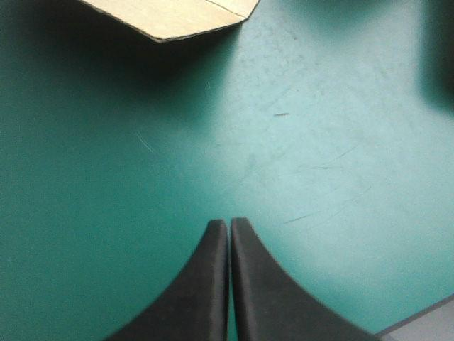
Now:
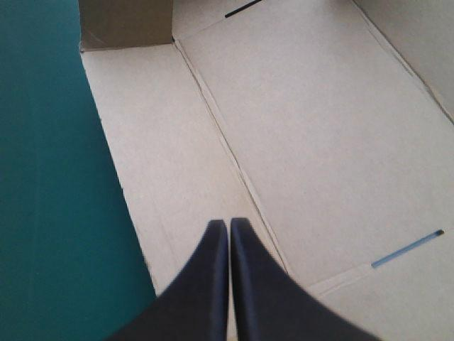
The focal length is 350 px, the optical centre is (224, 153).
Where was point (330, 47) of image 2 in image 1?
out of view
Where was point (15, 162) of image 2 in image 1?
out of view
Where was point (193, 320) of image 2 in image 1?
on the gripper
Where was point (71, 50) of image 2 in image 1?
out of view
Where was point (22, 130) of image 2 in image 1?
out of view
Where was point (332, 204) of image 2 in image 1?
[342, 105]
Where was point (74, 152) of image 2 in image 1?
out of view
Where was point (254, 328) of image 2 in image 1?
on the gripper
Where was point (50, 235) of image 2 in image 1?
out of view
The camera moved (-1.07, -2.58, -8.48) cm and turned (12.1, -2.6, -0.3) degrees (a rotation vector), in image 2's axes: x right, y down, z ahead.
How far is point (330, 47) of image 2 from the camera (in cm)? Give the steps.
Same point in image 1: out of view, so can't triangulate
Depth ~ 34.3 cm
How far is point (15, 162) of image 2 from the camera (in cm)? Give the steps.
Same point in image 1: out of view, so can't triangulate
Depth ~ 35.4 cm
